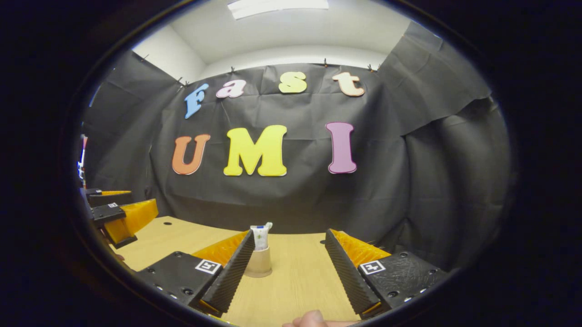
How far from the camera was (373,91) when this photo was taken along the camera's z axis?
0.786 m

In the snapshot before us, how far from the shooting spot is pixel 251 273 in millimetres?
294

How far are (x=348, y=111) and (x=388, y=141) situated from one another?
0.322 m

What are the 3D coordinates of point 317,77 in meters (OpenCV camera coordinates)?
(0.179, -0.737, 0.844)

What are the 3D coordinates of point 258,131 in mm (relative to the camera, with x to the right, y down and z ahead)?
(-187, -233, 771)

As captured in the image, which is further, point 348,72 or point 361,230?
point 348,72

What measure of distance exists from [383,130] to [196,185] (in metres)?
1.188

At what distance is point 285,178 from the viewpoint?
700 mm

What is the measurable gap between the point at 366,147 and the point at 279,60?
1069 mm

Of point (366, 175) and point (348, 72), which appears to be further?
point (348, 72)

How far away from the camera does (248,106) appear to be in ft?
2.689

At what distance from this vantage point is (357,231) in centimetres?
66.2

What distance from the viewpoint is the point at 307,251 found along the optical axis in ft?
1.576

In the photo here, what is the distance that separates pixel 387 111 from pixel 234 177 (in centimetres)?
107.2

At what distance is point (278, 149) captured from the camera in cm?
73.3

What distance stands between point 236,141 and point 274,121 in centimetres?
25.2

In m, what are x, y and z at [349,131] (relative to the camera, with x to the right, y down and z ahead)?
(0.306, -0.224, 0.714)

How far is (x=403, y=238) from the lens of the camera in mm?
629

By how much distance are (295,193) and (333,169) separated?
8.67 inches

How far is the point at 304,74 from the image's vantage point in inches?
33.51
